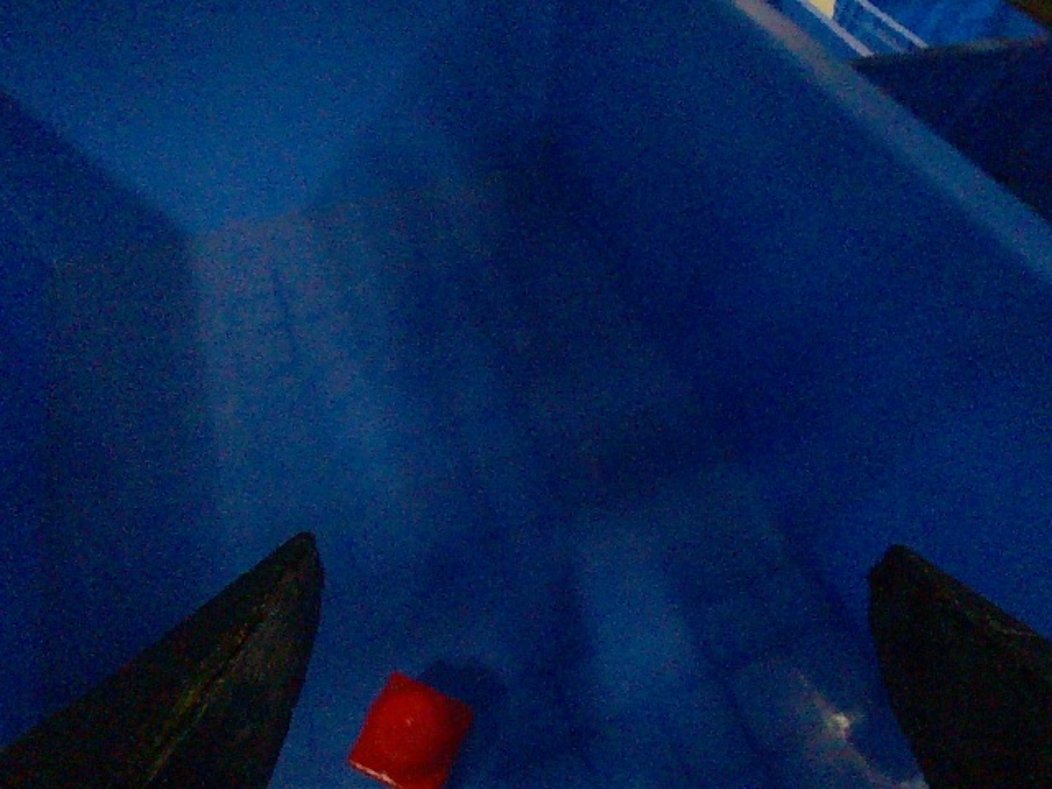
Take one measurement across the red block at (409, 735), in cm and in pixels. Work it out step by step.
Physical size ≈ 3.2 cm
Edge pixels: (365, 716), (457, 757)
Size in pixels = √((457 − 365)² + (757 − 716)²) = 101 px
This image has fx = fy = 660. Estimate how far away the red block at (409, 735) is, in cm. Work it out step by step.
Depth = focal length × physical size / size in pixels = 660 × 3.2 / 101 = 20.9 cm
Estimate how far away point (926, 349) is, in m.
0.200
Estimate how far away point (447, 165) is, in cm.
42.8
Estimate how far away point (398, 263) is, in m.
0.394
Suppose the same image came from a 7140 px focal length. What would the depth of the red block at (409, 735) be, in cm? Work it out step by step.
Depth = focal length × physical size / size in pixels = 7140 × 3.2 / 101 = 226.2 cm
